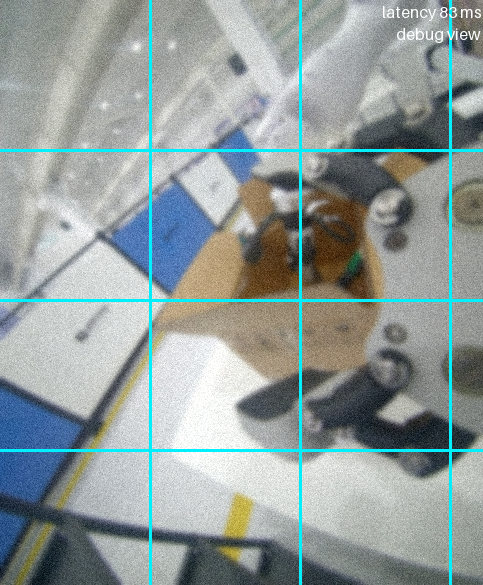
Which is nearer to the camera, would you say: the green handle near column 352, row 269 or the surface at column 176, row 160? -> The green handle near column 352, row 269.
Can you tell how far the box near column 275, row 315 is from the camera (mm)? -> ~225 mm.
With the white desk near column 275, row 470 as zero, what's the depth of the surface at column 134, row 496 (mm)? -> ~903 mm.
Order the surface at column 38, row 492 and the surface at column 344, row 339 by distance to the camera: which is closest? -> The surface at column 344, row 339.
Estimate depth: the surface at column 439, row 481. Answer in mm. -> ~206 mm.
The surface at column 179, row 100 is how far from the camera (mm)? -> ~5422 mm.
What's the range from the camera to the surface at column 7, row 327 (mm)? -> ~1654 mm.
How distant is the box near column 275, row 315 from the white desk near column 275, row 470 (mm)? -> ~263 mm.
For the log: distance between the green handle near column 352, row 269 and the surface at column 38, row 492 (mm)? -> ~2868 mm.
